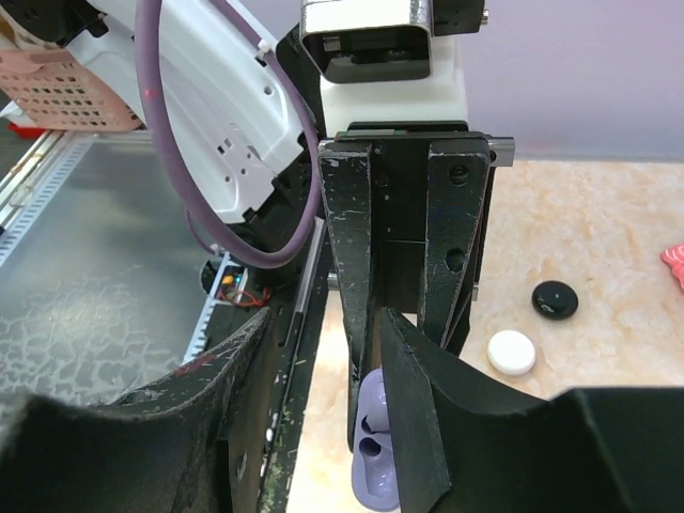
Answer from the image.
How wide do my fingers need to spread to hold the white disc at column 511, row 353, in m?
0.048 m.
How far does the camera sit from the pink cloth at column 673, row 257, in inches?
19.4 in.
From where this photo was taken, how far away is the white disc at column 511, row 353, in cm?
44.2 cm.
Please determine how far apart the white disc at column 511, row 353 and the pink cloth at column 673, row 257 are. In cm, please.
24.3 cm.
